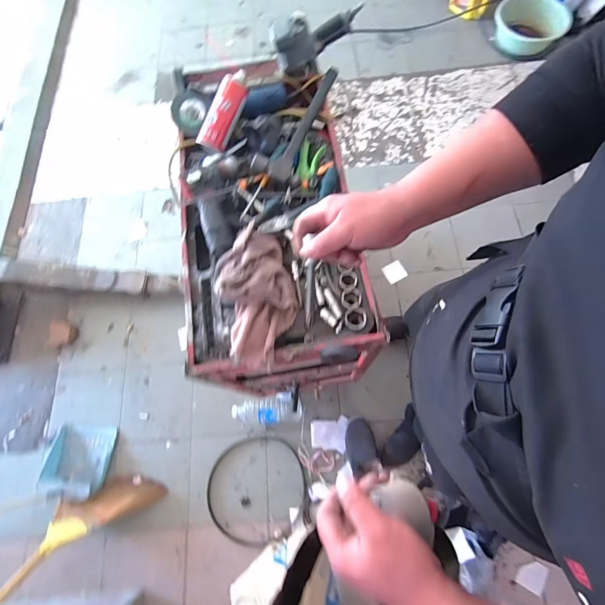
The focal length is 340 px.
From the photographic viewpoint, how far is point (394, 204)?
381 millimetres

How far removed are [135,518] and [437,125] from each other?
2.209 metres

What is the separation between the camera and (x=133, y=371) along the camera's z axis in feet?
4.759

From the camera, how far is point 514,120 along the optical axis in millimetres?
344

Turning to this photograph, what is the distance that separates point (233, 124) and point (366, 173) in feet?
3.382

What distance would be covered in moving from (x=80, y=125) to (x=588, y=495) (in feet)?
8.658

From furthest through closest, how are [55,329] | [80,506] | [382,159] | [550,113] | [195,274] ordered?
[382,159] → [55,329] → [80,506] → [195,274] → [550,113]

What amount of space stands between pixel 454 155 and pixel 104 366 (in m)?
1.609

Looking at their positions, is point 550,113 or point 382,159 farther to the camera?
point 382,159

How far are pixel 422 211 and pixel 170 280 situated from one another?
1245mm

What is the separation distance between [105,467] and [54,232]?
114.0 centimetres

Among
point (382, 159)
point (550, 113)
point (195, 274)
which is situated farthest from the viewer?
point (382, 159)

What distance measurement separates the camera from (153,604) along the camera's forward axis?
3.952ft

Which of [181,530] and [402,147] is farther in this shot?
[402,147]

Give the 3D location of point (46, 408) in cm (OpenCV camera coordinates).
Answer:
(-108.1, 44.2, 147.9)

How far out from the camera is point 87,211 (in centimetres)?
173.1

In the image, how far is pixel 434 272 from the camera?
1.526 meters

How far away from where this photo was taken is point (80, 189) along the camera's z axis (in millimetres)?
1773

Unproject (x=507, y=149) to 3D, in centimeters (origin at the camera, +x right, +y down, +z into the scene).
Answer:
(21.1, -15.8, 33.9)

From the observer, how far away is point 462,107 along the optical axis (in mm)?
1780

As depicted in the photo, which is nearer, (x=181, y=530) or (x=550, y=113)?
(x=550, y=113)

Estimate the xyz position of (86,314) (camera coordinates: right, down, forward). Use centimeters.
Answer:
(-96.7, 5.1, 155.2)

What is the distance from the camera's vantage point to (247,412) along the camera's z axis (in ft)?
4.286
